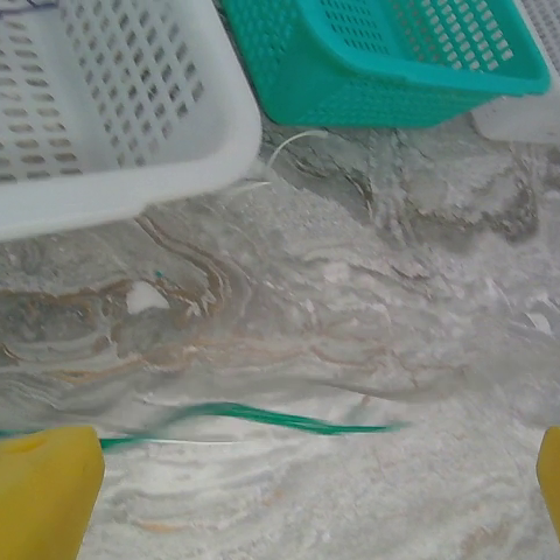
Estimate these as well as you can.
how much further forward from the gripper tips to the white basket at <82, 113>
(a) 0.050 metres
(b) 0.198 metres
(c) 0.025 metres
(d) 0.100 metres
b
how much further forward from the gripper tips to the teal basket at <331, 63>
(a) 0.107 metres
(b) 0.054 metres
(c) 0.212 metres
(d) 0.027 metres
c
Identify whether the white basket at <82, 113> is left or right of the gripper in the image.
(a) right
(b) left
b
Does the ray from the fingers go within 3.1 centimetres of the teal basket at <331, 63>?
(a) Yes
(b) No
b
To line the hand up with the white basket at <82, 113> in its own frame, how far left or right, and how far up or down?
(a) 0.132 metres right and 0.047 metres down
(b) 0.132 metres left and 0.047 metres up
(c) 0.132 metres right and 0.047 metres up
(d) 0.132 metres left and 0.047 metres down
b
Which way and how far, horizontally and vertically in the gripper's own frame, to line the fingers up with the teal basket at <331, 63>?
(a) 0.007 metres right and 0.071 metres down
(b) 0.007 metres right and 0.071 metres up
b
